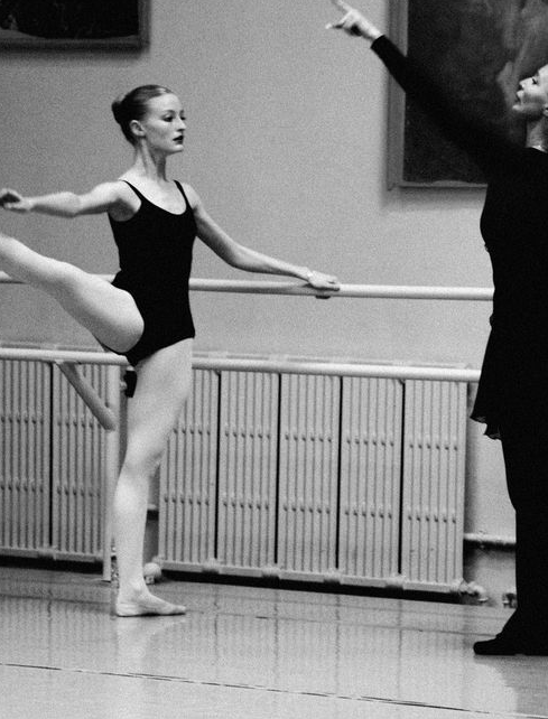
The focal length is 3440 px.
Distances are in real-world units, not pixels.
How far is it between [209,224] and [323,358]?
6.41 ft

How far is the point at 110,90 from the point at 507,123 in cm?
158

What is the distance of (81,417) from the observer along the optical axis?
1107cm

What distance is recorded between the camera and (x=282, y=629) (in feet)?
28.3

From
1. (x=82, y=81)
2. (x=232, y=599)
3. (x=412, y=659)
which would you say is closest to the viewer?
(x=412, y=659)

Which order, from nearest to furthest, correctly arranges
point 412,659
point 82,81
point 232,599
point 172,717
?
point 172,717 < point 412,659 < point 232,599 < point 82,81

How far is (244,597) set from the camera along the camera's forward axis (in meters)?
9.72

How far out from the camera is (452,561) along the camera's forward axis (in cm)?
1032

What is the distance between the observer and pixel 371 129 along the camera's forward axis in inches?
423

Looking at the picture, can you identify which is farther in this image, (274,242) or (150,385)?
(274,242)

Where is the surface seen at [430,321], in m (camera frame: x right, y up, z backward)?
(0.49, 0.12, -10.64)

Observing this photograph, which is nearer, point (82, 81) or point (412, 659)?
point (412, 659)

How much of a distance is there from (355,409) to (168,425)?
1807 mm

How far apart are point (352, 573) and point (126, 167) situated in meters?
1.72

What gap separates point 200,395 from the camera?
10837mm

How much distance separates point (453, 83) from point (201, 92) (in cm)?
101

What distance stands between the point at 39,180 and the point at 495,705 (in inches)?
197

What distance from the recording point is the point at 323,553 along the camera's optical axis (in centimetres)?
1057

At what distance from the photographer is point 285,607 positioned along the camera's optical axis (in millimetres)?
9349

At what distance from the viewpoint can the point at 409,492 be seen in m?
10.4

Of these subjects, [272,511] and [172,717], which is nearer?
[172,717]

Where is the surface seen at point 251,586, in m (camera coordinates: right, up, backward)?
(-0.07, -0.70, -10.67)

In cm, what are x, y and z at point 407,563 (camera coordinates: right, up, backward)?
(40, -62, -1038)
